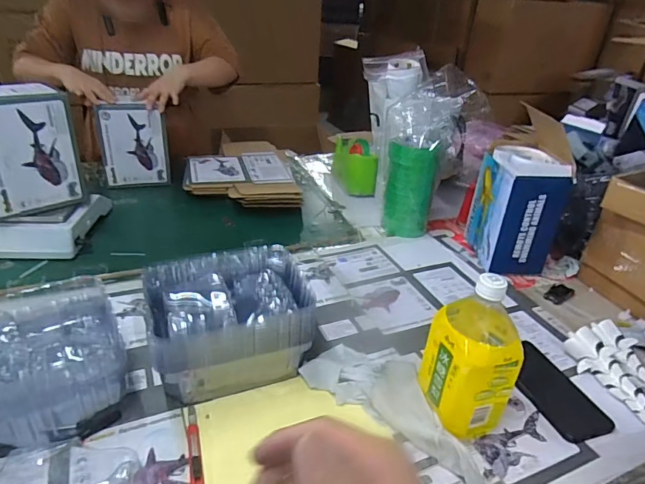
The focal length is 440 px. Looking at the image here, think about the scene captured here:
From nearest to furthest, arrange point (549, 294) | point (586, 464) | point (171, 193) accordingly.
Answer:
point (586, 464)
point (549, 294)
point (171, 193)

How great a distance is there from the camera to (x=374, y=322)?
2.323 feet

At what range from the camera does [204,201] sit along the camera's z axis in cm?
101.2

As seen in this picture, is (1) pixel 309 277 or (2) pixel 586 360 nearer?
(2) pixel 586 360

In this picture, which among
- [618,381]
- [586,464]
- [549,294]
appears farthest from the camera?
[549,294]

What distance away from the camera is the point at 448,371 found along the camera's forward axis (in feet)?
1.626

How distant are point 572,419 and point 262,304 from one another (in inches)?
16.76

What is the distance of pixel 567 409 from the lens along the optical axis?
0.576 metres

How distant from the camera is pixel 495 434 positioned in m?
0.541

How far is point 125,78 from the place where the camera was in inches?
47.09

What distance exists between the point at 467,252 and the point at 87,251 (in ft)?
2.475

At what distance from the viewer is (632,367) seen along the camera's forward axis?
0.629 m

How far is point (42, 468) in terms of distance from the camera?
461 millimetres

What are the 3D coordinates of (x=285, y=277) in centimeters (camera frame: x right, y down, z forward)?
(-5.3, 5.2, 63.5)

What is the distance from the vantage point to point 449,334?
0.490 metres

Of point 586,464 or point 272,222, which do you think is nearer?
point 586,464

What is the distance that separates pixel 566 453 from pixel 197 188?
884 millimetres

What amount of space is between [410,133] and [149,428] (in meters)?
0.684

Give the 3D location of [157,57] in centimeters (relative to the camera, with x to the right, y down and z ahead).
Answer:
(-45.2, -50.7, 120.8)

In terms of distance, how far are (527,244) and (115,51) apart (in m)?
1.131

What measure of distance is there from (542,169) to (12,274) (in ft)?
3.078

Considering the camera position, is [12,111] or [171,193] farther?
[171,193]

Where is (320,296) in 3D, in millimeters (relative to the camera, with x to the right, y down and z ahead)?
(-3, 94, 761)
